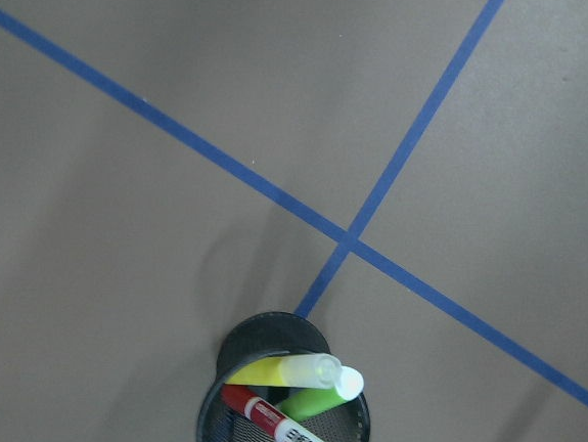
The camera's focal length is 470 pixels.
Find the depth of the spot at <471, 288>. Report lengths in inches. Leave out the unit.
14
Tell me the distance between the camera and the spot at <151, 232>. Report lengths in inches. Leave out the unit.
13
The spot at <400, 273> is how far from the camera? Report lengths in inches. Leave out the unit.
14
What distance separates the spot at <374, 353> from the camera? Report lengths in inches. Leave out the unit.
14
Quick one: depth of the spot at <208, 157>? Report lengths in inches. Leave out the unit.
13
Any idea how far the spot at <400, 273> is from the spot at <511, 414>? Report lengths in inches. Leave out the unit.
5
